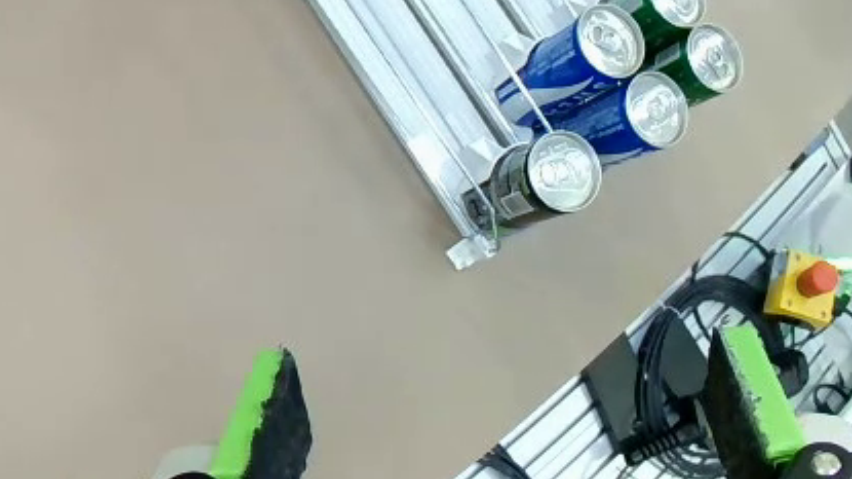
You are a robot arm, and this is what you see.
In reality, the Pepsi can at (569, 68) is 1.9 inches wide.
